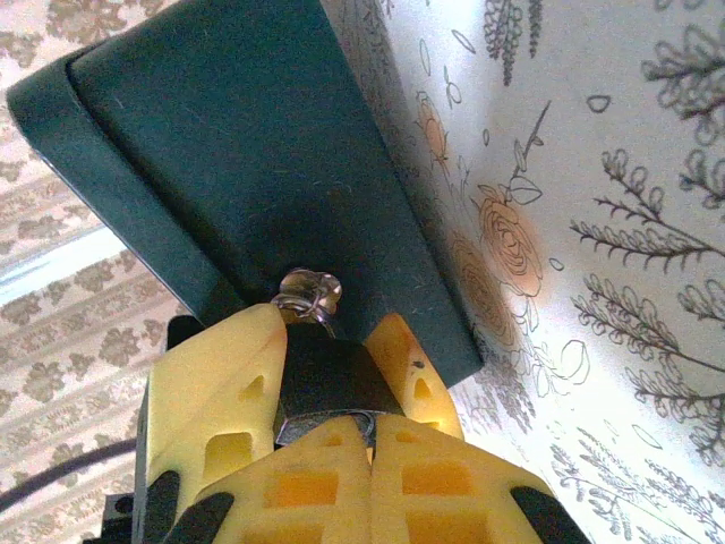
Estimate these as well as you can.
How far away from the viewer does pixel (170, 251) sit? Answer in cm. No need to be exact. 12 cm
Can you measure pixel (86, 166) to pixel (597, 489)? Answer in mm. 157 mm
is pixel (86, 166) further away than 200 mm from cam no
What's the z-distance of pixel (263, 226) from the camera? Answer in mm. 123 mm
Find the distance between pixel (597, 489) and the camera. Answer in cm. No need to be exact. 12 cm
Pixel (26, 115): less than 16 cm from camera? yes
